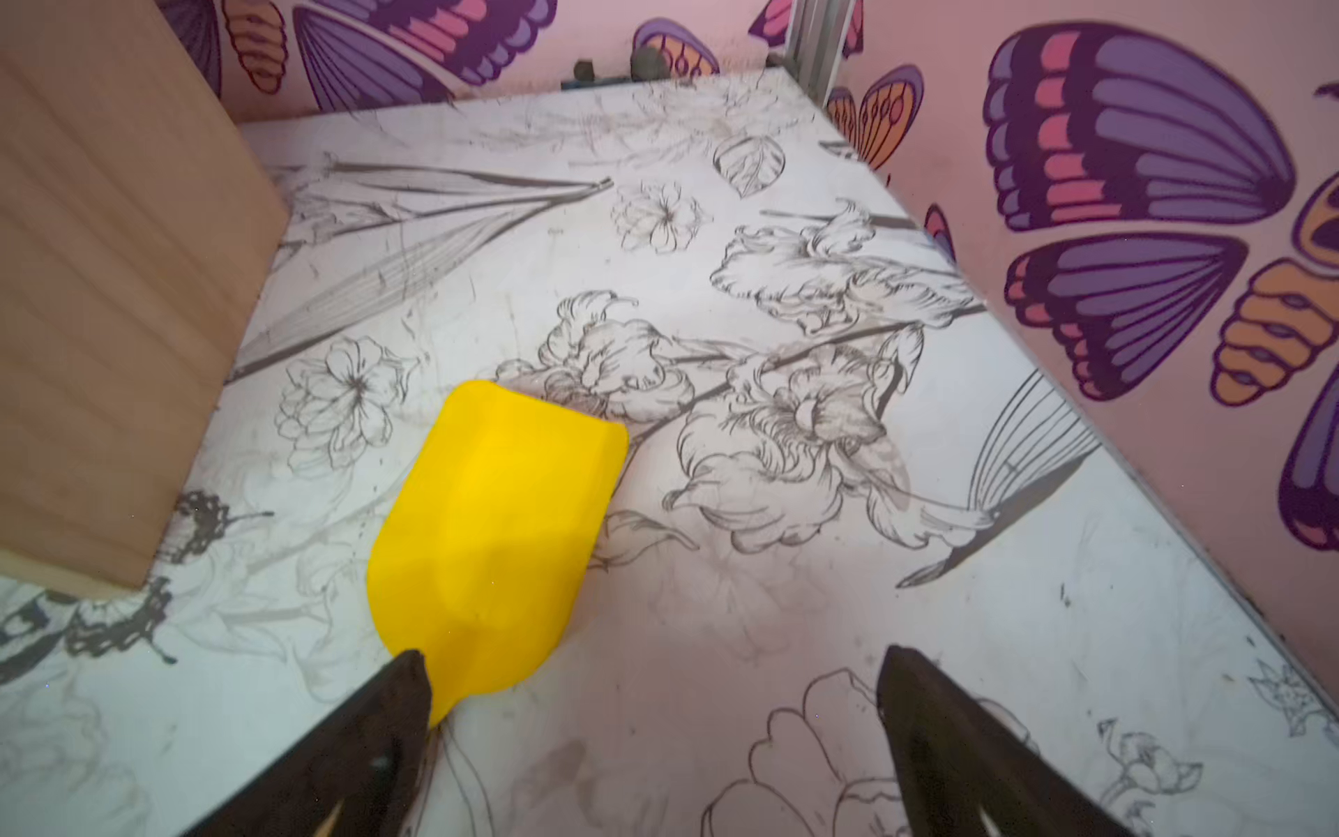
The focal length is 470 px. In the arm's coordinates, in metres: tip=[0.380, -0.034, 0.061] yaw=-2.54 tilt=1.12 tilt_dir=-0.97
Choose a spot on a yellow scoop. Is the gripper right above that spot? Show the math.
Yellow scoop: pixel (485, 542)
Going straight down, the gripper lands at: (657, 715)
Offset right in the picture ≈ -0.057 m
Offset up in the picture ≈ 0.044 m
Picture right, in the arm's axes = (cos(yaw), sin(yaw)) = (cos(-2.54), sin(-2.54)) = (-0.824, -0.566)
Picture up, in the arm's axes = (-sin(yaw), cos(yaw)) = (0.566, -0.824)
Move = offset right × picture right + offset up × picture up = -0.057 × (-0.824, -0.566) + 0.044 × (0.566, -0.824) = (0.072, -0.004) m
New position = tip + move = (0.380, -0.034) + (0.072, -0.004) = (0.452, -0.038) m
Distance to move = √(0.072² + (-0.004)²) = 0.072 m
Lined up (within 0.02 m)? 0.072 ≥ 0.02, so no
